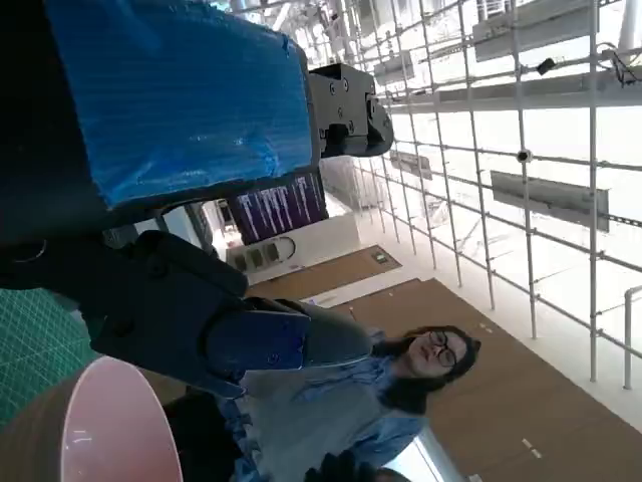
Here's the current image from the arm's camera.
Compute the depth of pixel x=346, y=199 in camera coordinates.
Looks like 5.717 meters.
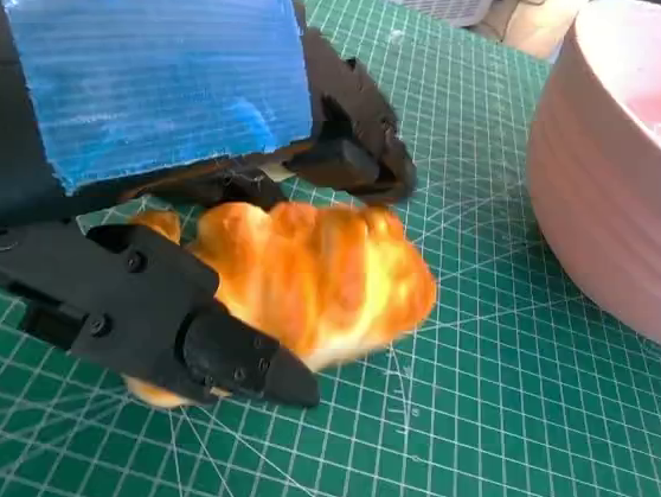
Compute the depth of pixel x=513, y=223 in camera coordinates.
Looks like 0.256 meters.
